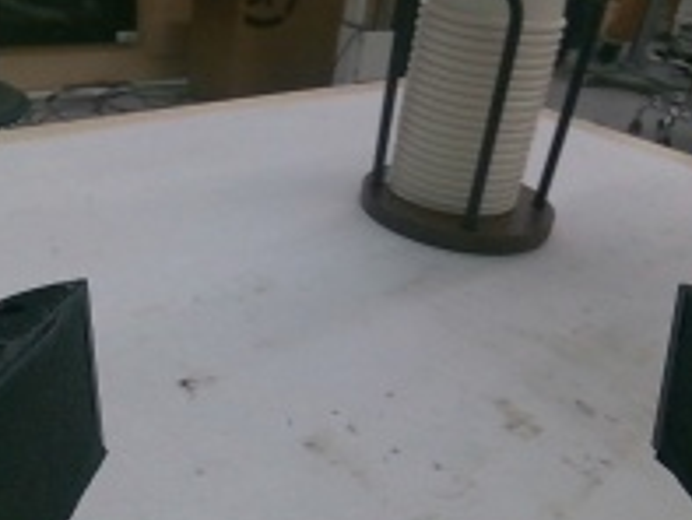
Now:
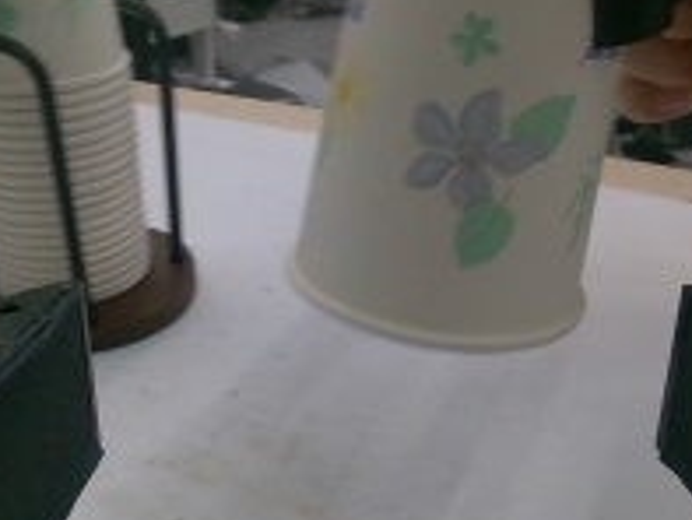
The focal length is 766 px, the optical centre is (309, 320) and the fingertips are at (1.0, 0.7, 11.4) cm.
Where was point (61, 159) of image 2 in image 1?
[504, 87]
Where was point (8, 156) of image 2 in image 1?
[458, 76]
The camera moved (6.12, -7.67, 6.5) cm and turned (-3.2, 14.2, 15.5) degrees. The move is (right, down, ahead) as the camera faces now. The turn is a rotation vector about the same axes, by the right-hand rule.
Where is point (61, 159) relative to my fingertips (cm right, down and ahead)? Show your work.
Match in image 1: (504, 87)
Lens distortion: small
Corrected for the turn = (504, 87) rotated by (3.2, -14.2, -15.5) degrees = (240, 27)
Parallax in x = 240 − 61 = 179 px
Pixels from centre = 240 − 309 = -69 px
Depth = (focal length × move right − pixels from centre × move ahead) / parallax = (766 × 6.12 − (-69) × 6.5) / 179 = (4687.92 − (-448.5)) / 179 = 5136.42 / 179 = 28.7 cm
Right of the camera = (x − centre x) × depth / focal length = (61 − 309) × 28.7 / 766 = -9.3 cm
Down from the camera = (y − centre y) × depth / focal length = (159 − 320) × 28.7 / 766 = -6.0 cm
From the fingertips = (right, down, depth) − fingertips = (-9.3, -6.0, 28.7) − (1.0, 0.7, 11.4) = (-10.3, -6.7, 17.3) cm
If I closed now, would that point be between the fingertips? no
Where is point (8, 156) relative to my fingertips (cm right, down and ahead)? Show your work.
Match in image 1: (458, 76)
Lens distortion: small
Corrected for the turn = (458, 76) rotated by (3.2, -14.2, -15.5) degrees = (192, 24)
Parallax in x = 192 − 8 = 184 px
Pixels from centre = 192 − 309 = -117 px
Depth = (focal length × move right − pixels from centre × move ahead) / parallax = (766 × 6.12 − (-117) × 6.5) / 184 = (4687.92 − (-760.5)) / 184 = 5448.42 / 184 = 29.6 cm
Right of the camera = (x − centre x) × depth / focal length = (8 − 309) × 29.6 / 766 = -11.6 cm
Down from the camera = (y − centre y) × depth / focal length = (156 − 320) × 29.6 / 766 = -6.3 cm
From the fingertips = (right, down, depth) − fingertips = (-11.6, -6.3, 29.6) − (1.0, 0.7, 11.4) = (-12.6, -7.0, 18.2) cm
If I closed now, would that point be between the fingertips? no
